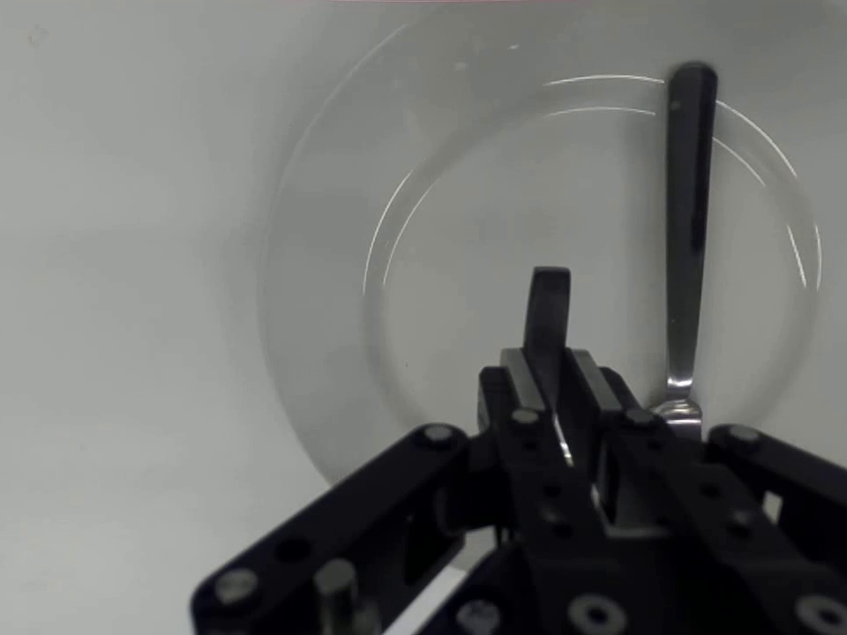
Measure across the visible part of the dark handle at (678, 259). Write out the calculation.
Real size: about 13.2 cm
Edges: (668, 398), (694, 63)
Size in the image = sqrt((694 - 668)^2 + (398 - 63)^2) = 336 px
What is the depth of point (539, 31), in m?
0.20
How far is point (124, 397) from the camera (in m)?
0.28
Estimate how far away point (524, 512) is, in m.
0.09
